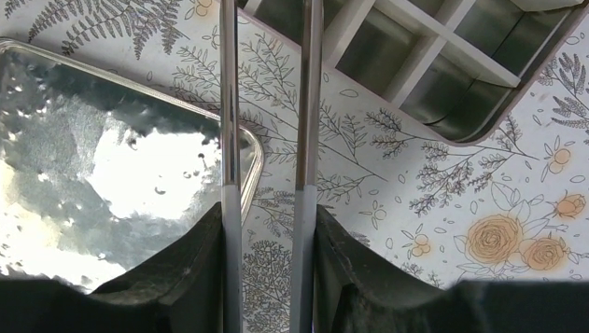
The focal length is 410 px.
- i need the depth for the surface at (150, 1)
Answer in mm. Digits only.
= 232
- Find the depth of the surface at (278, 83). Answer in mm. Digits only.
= 252
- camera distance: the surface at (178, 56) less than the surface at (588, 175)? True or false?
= True
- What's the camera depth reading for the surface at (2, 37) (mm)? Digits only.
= 231
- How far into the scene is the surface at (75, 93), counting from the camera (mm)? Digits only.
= 244
